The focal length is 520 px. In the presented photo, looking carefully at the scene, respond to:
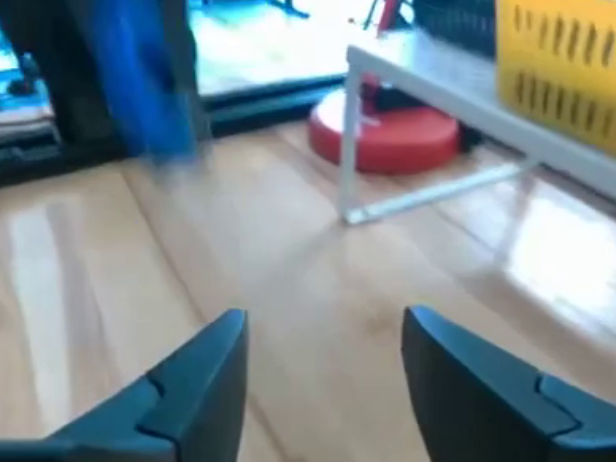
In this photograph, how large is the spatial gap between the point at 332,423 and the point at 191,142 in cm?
16.2

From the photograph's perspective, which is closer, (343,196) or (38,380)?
(38,380)

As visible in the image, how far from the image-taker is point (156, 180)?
1.510 feet

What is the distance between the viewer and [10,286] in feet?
1.114

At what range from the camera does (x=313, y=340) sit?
306 mm

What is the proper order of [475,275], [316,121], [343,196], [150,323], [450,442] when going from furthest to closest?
1. [316,121]
2. [343,196]
3. [475,275]
4. [150,323]
5. [450,442]

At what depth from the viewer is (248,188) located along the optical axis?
1.481ft

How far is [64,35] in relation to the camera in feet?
0.555

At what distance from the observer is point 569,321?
32.4 cm

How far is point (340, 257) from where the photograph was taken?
0.372 metres

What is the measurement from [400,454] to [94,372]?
171mm

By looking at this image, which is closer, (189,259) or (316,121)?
(189,259)

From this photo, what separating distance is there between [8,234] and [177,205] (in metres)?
0.130

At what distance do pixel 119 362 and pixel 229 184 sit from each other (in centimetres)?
20.7

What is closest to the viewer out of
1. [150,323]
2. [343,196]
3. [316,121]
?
[150,323]

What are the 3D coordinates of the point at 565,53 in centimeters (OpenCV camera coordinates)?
(9.9, -6.8, 20.4)

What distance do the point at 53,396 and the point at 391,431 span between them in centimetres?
18.0

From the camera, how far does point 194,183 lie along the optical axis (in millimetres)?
458

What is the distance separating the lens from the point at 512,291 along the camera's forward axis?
347 mm

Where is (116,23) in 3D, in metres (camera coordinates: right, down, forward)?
(-0.060, -0.065, 0.161)

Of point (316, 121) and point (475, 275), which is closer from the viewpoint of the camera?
point (475, 275)

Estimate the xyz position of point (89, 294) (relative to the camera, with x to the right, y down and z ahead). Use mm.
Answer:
(-145, 42, 335)

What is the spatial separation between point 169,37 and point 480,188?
1.133 feet
